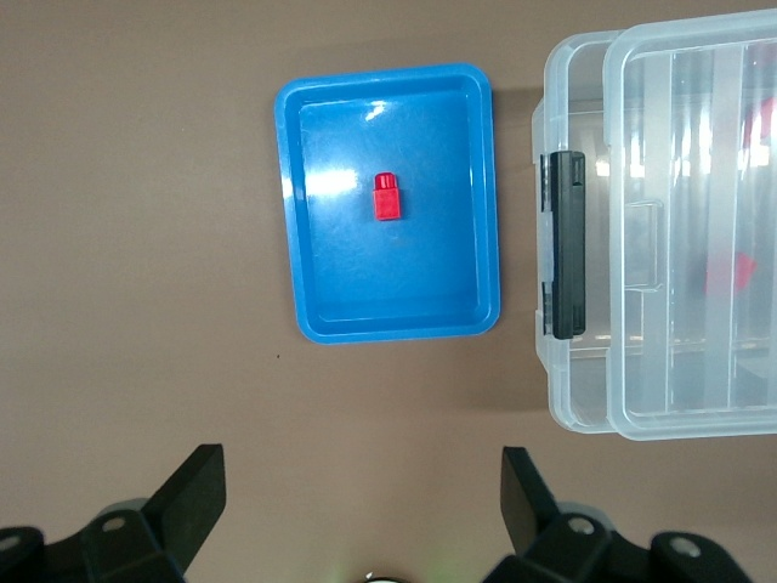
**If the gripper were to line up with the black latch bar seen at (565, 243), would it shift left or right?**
Right

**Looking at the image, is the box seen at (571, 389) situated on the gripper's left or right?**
Right

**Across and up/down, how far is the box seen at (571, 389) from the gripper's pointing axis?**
19.8 cm right; 6.4 cm down

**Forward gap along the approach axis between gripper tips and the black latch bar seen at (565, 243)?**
About 28.8 cm

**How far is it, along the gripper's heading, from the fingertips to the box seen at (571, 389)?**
About 32.6 cm

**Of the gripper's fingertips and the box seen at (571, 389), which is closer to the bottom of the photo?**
The gripper's fingertips

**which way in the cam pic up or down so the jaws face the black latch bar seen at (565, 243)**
Up

